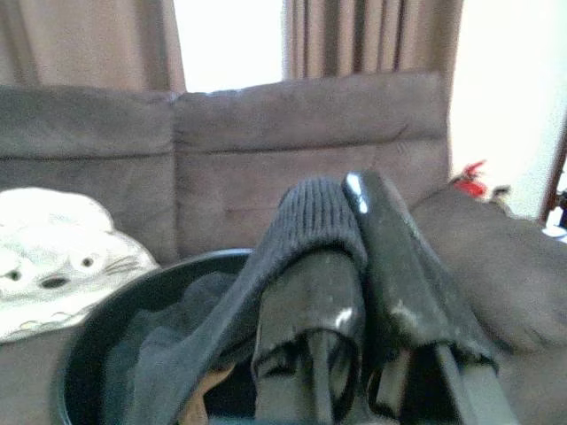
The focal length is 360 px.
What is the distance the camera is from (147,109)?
999 mm

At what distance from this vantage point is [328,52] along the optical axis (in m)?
1.250

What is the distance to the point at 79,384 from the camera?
310 millimetres

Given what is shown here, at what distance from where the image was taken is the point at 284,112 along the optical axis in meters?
1.030

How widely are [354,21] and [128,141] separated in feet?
2.723

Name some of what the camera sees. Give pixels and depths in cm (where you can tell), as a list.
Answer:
- black bucket [97,337]
- dark grey ribbed cloth [266,275]: 6.5 cm

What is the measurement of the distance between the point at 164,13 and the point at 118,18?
0.438 ft

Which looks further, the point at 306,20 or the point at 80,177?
the point at 306,20

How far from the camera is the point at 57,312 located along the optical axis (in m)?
0.710

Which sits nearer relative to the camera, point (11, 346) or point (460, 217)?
point (11, 346)

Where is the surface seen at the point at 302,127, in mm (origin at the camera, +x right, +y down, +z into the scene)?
(47, -223, 1036)

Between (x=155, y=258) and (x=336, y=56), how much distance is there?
0.890 meters

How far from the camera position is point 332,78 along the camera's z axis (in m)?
1.069

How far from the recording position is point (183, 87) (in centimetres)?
118.6

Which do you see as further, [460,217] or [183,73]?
[183,73]

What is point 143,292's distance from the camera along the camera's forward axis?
43.5 centimetres

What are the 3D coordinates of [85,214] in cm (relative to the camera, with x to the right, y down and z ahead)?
(-42.7, 1.9, 76.7)

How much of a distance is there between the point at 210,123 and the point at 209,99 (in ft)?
0.224
